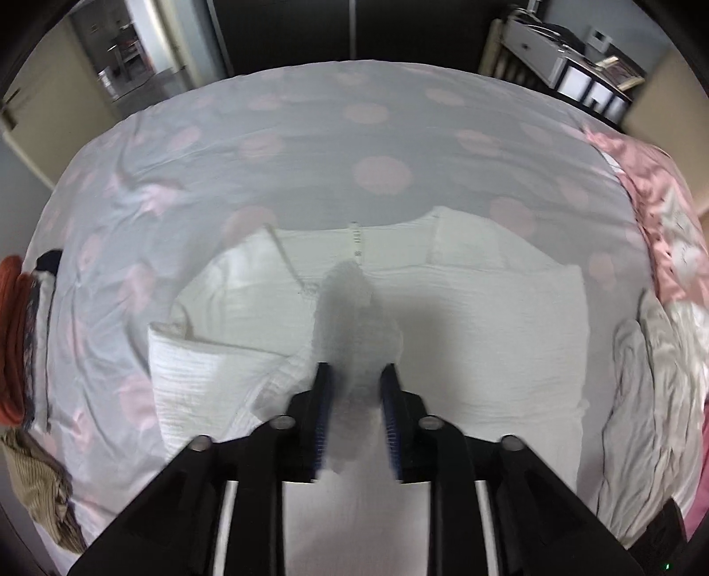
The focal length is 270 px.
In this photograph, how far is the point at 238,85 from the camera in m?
0.424

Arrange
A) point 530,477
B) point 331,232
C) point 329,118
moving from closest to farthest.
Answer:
point 530,477, point 331,232, point 329,118

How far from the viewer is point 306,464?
6.6 cm

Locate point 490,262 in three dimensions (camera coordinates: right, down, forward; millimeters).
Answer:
(143, -40, 262)

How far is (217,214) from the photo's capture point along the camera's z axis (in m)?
0.300

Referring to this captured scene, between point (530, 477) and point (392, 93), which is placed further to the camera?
point (392, 93)

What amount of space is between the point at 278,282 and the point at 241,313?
49 mm

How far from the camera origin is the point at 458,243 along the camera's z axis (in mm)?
272

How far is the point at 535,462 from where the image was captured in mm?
52

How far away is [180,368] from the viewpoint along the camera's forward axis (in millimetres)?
233

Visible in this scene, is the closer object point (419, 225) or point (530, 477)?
point (530, 477)

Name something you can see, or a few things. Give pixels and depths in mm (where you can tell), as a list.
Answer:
- white crinkled shirt (465, 319): 244 mm
- dark wardrobe (354, 30)
- pink patterned cloth (643, 177)

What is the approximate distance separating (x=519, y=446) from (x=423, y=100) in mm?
523

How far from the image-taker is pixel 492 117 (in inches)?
14.81

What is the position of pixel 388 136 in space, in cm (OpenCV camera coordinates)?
(4.9, -23.9, 34.5)

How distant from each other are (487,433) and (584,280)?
0.245 meters

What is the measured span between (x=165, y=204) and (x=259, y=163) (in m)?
0.152

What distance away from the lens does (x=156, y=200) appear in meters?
0.312
